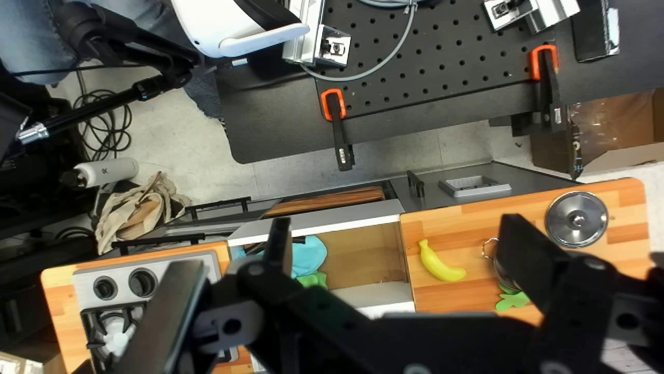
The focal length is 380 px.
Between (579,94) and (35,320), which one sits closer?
(579,94)

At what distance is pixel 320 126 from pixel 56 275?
650mm

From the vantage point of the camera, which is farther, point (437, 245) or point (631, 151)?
point (631, 151)

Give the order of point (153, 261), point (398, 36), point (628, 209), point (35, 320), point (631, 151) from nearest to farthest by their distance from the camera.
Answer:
point (398, 36) < point (628, 209) < point (153, 261) < point (631, 151) < point (35, 320)

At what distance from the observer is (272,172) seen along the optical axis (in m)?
1.338

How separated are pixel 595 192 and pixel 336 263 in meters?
0.487

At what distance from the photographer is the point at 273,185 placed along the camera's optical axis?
1.345 m

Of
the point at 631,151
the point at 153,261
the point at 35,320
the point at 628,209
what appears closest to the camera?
the point at 628,209

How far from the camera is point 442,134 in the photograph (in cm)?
125.7

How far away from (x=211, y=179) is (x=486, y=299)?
101.0cm

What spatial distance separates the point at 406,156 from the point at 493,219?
0.644 m

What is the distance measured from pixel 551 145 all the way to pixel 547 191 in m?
0.420

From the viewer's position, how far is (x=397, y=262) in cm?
79.2

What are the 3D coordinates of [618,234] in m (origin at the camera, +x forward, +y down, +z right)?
(0.642, 0.078, 0.484)

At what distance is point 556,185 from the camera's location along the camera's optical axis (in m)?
0.699

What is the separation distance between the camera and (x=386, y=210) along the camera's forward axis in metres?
0.776

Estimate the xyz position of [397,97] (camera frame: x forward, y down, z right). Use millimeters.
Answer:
(532, -126, 93)

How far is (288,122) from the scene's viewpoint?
1.829 ft

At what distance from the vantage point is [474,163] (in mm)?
1262

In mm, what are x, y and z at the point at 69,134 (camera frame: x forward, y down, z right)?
(1377, -194, -947)

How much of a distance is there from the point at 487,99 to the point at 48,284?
35.41 inches

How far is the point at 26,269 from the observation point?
1.156 metres

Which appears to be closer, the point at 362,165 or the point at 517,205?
the point at 517,205
